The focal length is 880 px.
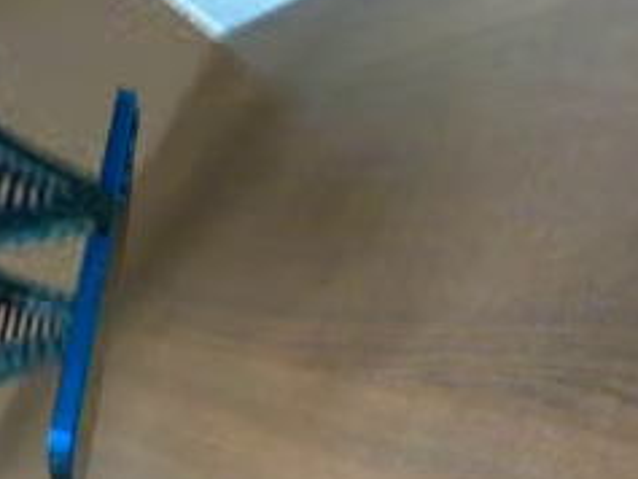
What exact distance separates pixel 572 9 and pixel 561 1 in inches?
0.59

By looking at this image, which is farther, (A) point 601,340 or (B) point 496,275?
(B) point 496,275

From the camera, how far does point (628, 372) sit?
1.247ft

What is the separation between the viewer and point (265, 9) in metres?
1.029

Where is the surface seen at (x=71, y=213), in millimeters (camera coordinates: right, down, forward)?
(-82, -8, 285)

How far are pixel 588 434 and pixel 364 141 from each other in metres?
0.346

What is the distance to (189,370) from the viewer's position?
68.6 cm

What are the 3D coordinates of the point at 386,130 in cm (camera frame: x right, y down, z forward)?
(4.9, -8.1, 66.0)

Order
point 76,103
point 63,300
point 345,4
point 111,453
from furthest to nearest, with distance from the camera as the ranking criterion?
point 76,103 > point 345,4 > point 111,453 > point 63,300

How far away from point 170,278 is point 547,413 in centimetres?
48.7

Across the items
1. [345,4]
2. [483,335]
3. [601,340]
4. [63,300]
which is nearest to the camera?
[63,300]

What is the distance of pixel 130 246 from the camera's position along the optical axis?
955 mm

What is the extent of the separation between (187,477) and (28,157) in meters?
0.366

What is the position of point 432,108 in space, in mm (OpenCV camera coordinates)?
(79, -92, 629)

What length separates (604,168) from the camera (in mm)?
462

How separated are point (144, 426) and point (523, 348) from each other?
36.9 cm

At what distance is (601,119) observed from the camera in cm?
48.4

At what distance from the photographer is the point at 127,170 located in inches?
12.47

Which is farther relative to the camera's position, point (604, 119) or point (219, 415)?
point (219, 415)

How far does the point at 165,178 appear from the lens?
0.987m

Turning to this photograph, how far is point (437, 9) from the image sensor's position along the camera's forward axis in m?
0.708

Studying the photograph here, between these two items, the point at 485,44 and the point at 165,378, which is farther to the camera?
the point at 165,378

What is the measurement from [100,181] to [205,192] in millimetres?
568
